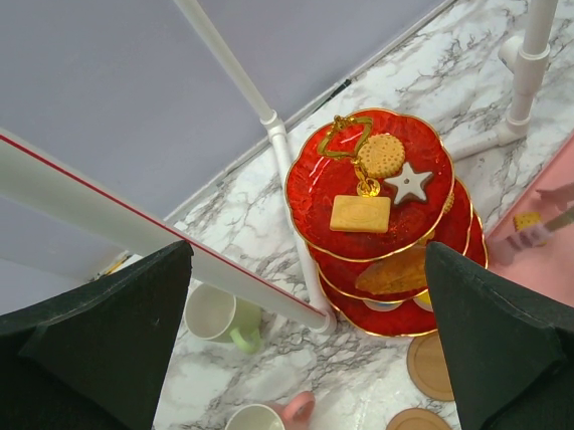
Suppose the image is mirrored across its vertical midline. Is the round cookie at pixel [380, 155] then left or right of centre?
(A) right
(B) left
(B)
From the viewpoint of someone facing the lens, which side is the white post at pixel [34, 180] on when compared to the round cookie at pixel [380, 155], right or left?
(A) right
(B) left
(A)
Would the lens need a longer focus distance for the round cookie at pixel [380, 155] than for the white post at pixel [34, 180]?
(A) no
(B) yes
(B)
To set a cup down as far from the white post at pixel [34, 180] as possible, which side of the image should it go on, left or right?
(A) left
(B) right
(B)
